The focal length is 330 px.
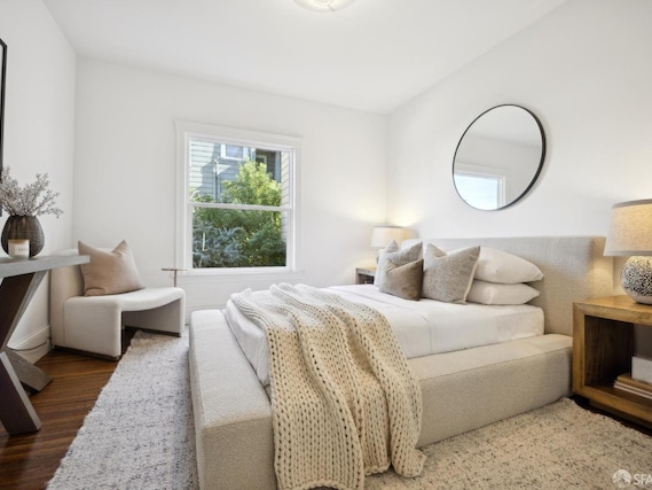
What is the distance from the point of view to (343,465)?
3.95 feet

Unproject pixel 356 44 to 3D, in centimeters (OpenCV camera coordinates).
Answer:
(27, -179, 293)

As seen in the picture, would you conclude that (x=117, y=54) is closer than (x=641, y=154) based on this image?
No

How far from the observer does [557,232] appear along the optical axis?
2469 mm

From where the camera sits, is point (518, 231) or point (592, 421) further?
point (518, 231)

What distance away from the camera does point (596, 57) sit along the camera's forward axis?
7.35 feet

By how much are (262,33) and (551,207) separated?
2.73 meters

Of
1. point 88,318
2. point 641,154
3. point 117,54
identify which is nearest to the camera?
point 641,154

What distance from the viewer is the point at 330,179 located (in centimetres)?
419

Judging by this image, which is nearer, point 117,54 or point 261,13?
point 261,13

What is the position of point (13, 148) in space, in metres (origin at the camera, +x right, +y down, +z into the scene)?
(-2.05, -0.63, 2.12)

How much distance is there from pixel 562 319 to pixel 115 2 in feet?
12.8

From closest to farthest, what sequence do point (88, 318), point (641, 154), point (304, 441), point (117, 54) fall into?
point (304, 441), point (641, 154), point (88, 318), point (117, 54)

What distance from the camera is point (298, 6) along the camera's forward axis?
2.46m

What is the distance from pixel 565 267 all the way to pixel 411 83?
250 centimetres

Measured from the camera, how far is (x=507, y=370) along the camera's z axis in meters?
1.71

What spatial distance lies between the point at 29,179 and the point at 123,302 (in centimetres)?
109

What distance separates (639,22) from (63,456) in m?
3.83

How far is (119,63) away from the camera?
3281 millimetres

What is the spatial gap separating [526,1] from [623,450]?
2.85 metres

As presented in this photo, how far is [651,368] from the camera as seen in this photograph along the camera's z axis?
5.65 feet

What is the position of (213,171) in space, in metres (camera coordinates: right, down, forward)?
(-1.29, -0.84, 3.75)

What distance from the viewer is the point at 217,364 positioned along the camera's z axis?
152cm
